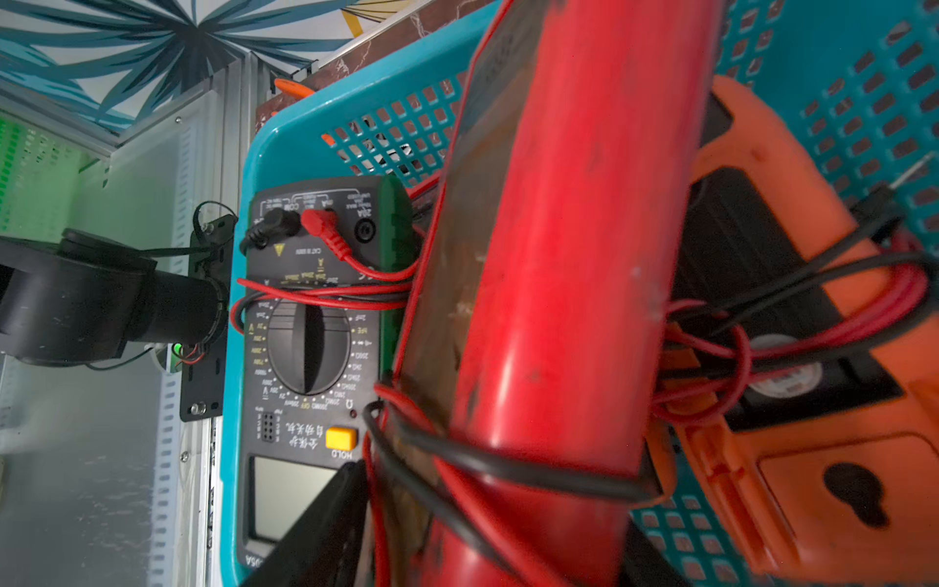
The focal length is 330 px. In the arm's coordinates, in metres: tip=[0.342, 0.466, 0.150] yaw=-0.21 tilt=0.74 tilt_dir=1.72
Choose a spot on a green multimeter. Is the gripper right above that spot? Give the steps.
Green multimeter: at (315, 331)
Going straight down, the gripper lands at: (463, 477)
Gap right in the image: about -0.072 m
Gap up in the image: about 0.042 m
Image right, in the arm's axes = (cos(yaw), sin(yaw)) = (cos(-0.21), sin(-0.21)) = (0.978, -0.208)
Image up, in the arm's axes = (-sin(yaw), cos(yaw)) = (0.208, 0.978)
Move = gap right * image right + gap up * image up = -0.072 * (0.978, -0.208) + 0.042 * (0.208, 0.978) = (-0.062, 0.056) m
Target = tip + move = (0.342, 0.466) + (-0.062, 0.056) = (0.280, 0.522) m
Distance to move = sqrt((-0.062)^2 + 0.056^2) = 0.084 m
Lined up (within 0.02 m)? 0.084 >= 0.02, so no
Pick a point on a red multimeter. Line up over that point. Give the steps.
Red multimeter: at (558, 254)
Going straight down, the gripper lands at: (463, 477)
Gap right in the image: about 0.030 m
Gap up in the image: about 0.045 m
Image right, in the arm's axes = (cos(yaw), sin(yaw)) = (cos(-0.21), sin(-0.21)) = (0.978, -0.208)
Image up, in the arm's axes = (-sin(yaw), cos(yaw)) = (0.208, 0.978)
Move = gap right * image right + gap up * image up = 0.030 * (0.978, -0.208) + 0.045 * (0.208, 0.978) = (0.039, 0.038) m
Target = tip + move = (0.342, 0.466) + (0.039, 0.038) = (0.381, 0.504) m
Distance to move = sqrt(0.039^2 + 0.038^2) = 0.054 m
Lined up before moving (within 0.02 m)? 0.054 >= 0.02, so no
